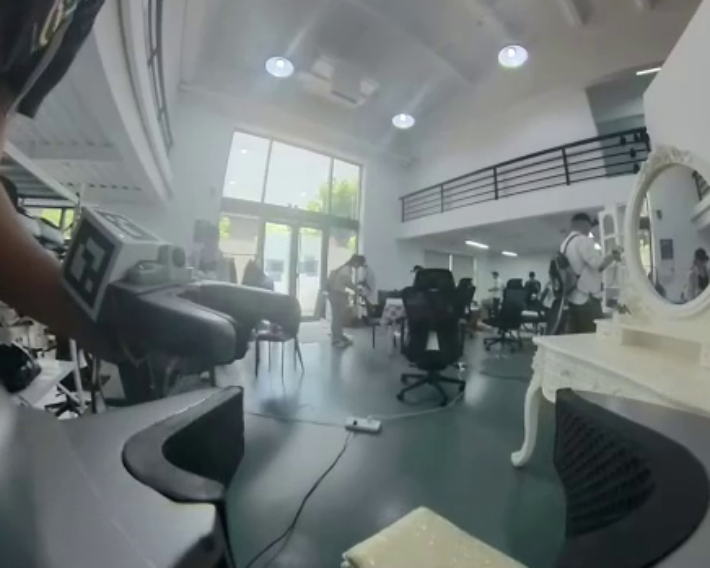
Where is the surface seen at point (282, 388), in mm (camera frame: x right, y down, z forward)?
(-710, 994, 2291)

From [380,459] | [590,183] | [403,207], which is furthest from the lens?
[403,207]

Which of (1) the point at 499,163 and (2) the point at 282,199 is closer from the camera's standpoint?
(1) the point at 499,163

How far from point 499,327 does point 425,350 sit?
2.478 meters

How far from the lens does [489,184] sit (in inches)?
187.67

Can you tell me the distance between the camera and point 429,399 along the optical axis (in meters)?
2.013

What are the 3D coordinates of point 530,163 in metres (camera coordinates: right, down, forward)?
(3.561, -2.526, 3.984)

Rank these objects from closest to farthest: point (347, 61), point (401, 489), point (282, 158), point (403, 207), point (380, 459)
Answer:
point (401, 489), point (380, 459), point (347, 61), point (282, 158), point (403, 207)

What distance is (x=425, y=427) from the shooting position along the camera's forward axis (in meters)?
1.598

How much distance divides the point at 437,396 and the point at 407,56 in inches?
227.48

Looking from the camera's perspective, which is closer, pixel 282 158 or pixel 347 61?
pixel 347 61

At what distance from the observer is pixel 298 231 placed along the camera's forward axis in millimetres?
5861

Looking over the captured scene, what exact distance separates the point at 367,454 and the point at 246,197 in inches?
214.94

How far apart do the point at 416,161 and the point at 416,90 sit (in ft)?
7.418

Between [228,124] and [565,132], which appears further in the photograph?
[228,124]

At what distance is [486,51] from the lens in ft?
10.654

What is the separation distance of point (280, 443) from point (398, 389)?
1212 millimetres

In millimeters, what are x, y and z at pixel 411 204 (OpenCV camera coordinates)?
(1570, -2294, 6707)

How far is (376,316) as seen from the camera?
561.1cm

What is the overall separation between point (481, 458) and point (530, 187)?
502.2 centimetres

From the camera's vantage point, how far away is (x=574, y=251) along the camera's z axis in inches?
68.03

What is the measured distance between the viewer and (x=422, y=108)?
4.999 m

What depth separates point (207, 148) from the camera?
4.557 m
